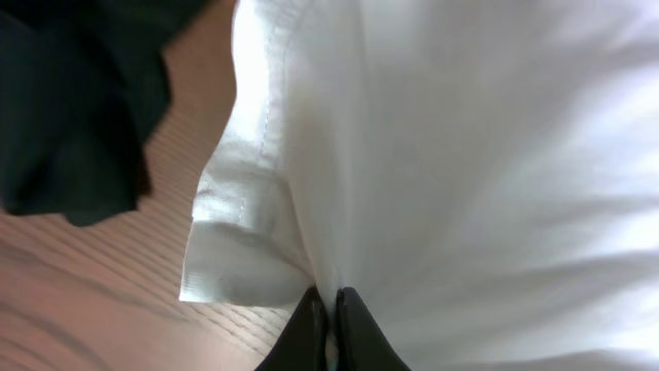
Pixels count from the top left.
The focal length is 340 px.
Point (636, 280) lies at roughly 17.9 cm from the camera.
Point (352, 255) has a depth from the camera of 17.2 cm.
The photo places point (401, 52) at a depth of 16.3 cm.
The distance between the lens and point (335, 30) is 16.0 cm.
